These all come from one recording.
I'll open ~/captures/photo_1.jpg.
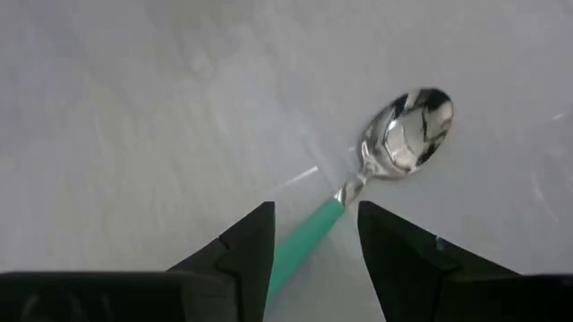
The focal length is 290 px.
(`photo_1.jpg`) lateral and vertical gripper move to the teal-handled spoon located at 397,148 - Right by 55 millimeters; up by 3 millimeters.
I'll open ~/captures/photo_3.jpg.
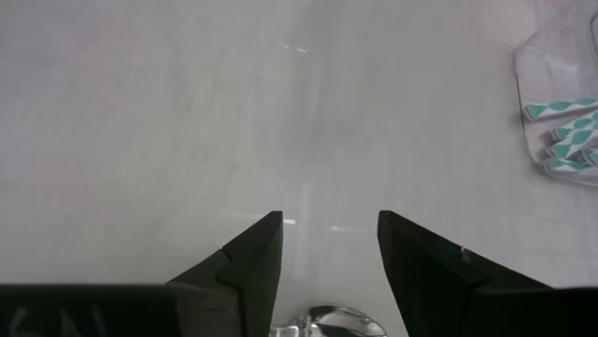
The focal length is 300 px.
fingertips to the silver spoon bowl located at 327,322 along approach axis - 42 millimeters.
